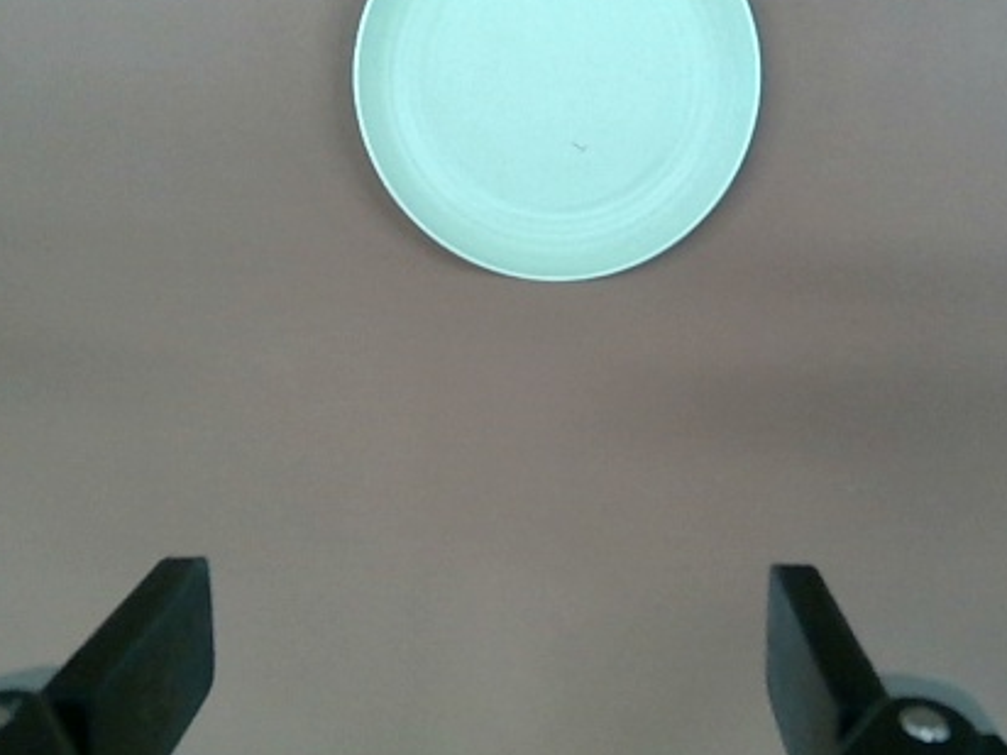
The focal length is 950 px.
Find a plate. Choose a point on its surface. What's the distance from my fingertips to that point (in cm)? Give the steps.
Where the fingertips would meet: at (498, 585), depth ~ 16.4 cm
Plate: at (558, 54), depth ~ 54.0 cm
Ahead = object depth - fingertip depth = 54.0 - 16.4 = 37.6 cm
Right of the fingertips ~ 0.9 cm
Down from the fingertips ~ -16.6 cm
Total distance = sqrt(ahead**2 + right**2 + down**2) = sqrt(37.6**2 + 0.9**2 + (-16.6)**2) = 41.1 cm
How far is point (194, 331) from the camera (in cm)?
57.3
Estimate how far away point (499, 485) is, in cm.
59.4
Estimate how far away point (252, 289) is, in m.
0.569
